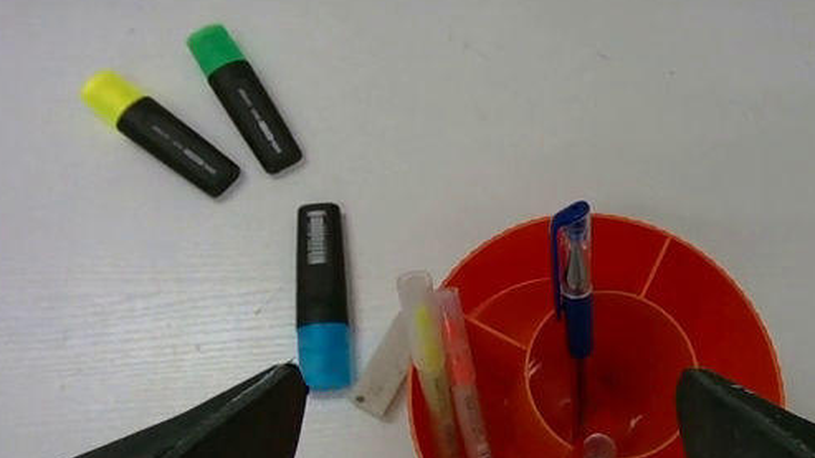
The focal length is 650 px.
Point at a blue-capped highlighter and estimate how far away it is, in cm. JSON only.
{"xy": [323, 318], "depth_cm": 33.6}
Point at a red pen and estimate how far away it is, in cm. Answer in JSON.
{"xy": [471, 434], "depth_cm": 26.4}
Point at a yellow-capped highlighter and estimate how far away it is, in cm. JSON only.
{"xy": [161, 134], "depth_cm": 36.8}
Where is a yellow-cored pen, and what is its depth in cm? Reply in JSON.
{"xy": [430, 376], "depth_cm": 24.9}
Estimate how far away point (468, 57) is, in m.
0.41
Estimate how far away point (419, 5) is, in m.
0.43
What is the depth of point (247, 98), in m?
0.38
